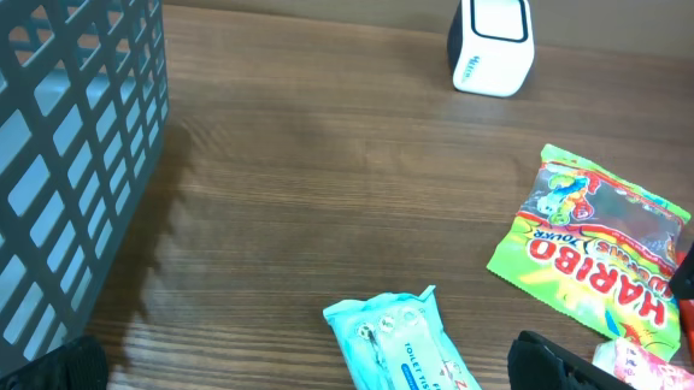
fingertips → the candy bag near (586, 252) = 13 inches.
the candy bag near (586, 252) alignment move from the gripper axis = 9 inches to the right / 4 inches down.
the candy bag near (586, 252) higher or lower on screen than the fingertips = Higher.
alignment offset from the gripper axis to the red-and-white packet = 9 inches to the right / 5 inches down.
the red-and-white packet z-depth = 10 inches.
